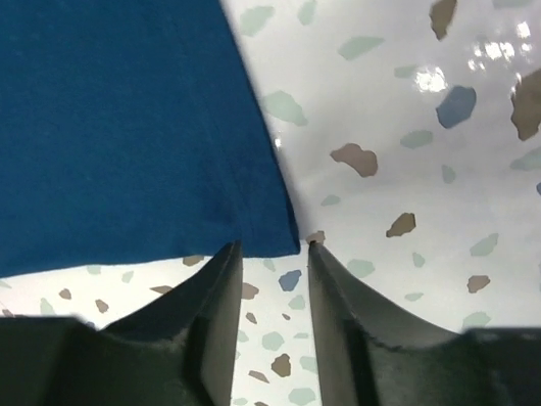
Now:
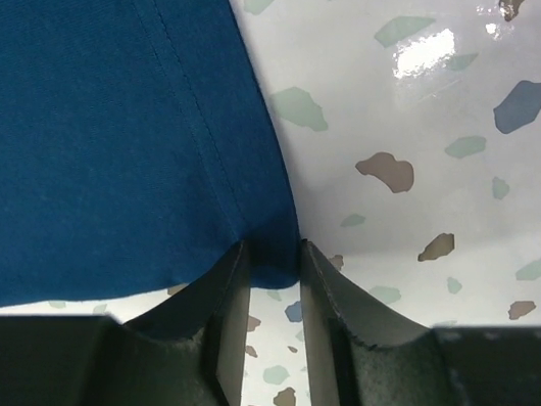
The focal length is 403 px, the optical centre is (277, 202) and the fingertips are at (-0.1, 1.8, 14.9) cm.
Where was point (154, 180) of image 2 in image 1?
[174, 164]
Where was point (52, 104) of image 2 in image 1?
[99, 104]
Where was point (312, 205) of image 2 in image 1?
[298, 186]
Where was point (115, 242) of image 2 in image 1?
[142, 215]
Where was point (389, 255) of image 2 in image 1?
[362, 231]
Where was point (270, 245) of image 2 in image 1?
[264, 220]
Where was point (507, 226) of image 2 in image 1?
[458, 207]
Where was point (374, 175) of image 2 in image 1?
[345, 162]
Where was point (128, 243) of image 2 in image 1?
[152, 217]
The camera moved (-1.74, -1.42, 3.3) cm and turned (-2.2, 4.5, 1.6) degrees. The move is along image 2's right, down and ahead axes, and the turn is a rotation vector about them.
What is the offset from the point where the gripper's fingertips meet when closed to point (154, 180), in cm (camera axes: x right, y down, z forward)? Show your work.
In image 1: (174, 164)
Lens distortion: small
With the camera's turn undone = (174, 164) rotated by (2.2, -4.5, -1.6) degrees = (138, 151)
Shift in y = 151 − 180 = -29 px
Pixels from centre = 151 − 202 = -51 px
Depth = (focal length × move down − pixels from centre × move ahead) ÷ shift = (403 × (-1.42) − (-51) × 3.3) ÷ (-29) = (-572.26 − (-168.3)) ÷ (-29) = -403.96 ÷ (-29) = 13.9 cm
Right of the camera = (x − centre x) × depth ÷ focal length = (154 − 277) × 13.9 ÷ 403 = -4.2 cm
Down from the camera = (y − centre y) × depth ÷ focal length = (180 − 202) × 13.9 ÷ 403 = -0.8 cm
Offset = (right, down, depth) − fingertips = (-4.2, -0.8, 13.9) − (-0.1, 1.8, 14.9) = (-4.1, -2.6, -1.0) cm
Between the fingers? no
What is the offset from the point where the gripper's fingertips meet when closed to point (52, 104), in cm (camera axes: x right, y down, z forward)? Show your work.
In image 1: (99, 104)
Lens distortion: small
With the camera's turn undone = (99, 104) rotated by (2.2, -4.5, -1.6) degrees = (55, 89)
Shift in y = 89 − 104 = -15 px
Pixels from centre = 89 − 202 = -113 px
Depth = (focal length × move down − pixels from centre × move ahead) ÷ shift = (403 × (-1.42) − (-113) × 3.3) ÷ (-15) = (-572.26 − (-372.9)) ÷ (-15) = -199.36 ÷ (-15) = 13.3 cm
Right of the camera = (x − centre x) × depth ÷ focal length = (52 − 277) × 13.3 ÷ 403 = -7.4 cm
Down from the camera = (y − centre y) × depth ÷ focal length = (104 − 202) × 13.3 ÷ 403 = -3.2 cm
Offset = (right, down, depth) − fingertips = (-7.4, -3.2, 13.3) − (-0.1, 1.8, 14.9) = (-7.3, -5.0, -1.6) cm
Between the fingers? no
